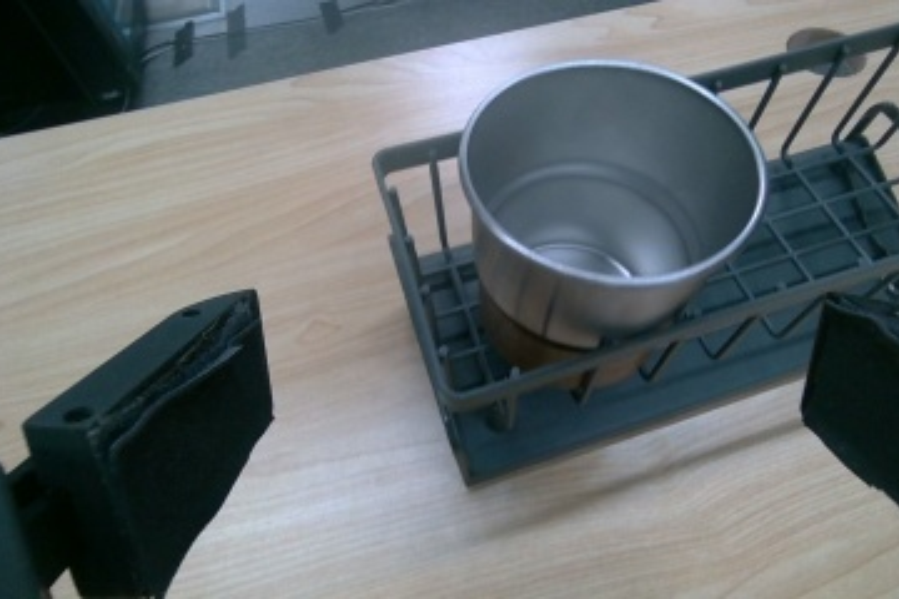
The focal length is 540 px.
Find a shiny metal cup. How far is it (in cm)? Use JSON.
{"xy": [610, 158], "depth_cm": 18.5}
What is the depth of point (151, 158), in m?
0.324
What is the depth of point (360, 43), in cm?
134.0
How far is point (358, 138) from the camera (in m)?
0.326
